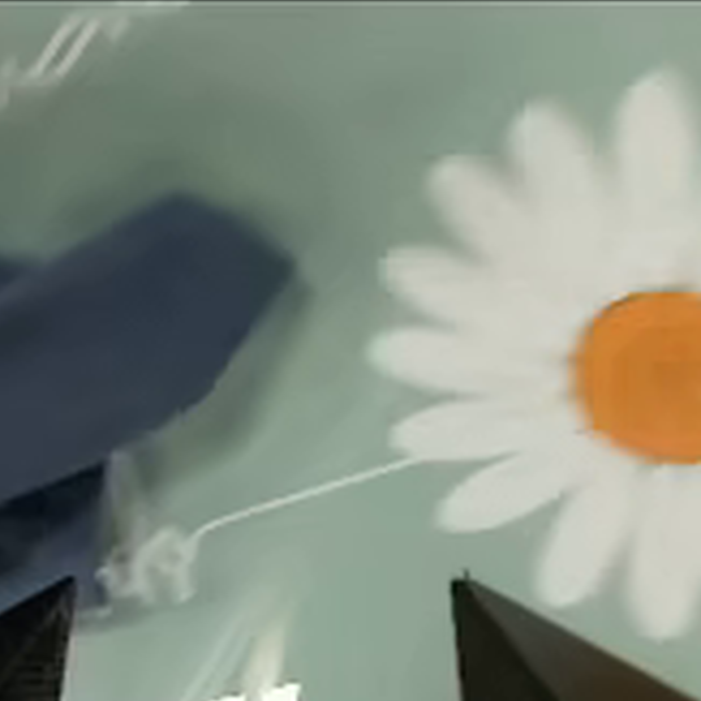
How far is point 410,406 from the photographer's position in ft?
0.802

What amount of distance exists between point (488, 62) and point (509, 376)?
0.070 meters

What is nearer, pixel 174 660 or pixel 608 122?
pixel 608 122

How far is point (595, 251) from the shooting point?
222mm

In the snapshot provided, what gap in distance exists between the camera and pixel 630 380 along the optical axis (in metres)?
0.229

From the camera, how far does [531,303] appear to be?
0.229 metres

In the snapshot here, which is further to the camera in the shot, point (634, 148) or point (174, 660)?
point (174, 660)

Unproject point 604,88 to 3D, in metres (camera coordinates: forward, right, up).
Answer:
(0.211, 0.051, 0.053)

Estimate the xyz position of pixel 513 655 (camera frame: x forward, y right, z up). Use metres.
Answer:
(0.162, 0.027, -0.050)

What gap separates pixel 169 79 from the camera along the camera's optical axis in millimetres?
229

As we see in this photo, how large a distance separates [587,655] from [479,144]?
0.368ft

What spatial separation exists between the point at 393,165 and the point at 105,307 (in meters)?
0.079

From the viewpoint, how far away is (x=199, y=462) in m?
0.264

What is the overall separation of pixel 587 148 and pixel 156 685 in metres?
0.201

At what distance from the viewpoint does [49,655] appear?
0.168 metres

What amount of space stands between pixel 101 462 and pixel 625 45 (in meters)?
0.167

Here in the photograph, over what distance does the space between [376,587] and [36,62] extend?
0.521 feet

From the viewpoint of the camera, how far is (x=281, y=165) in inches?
9.07

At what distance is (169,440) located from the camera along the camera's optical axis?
0.866 ft

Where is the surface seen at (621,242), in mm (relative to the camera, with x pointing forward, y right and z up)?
(220, 58, 23)
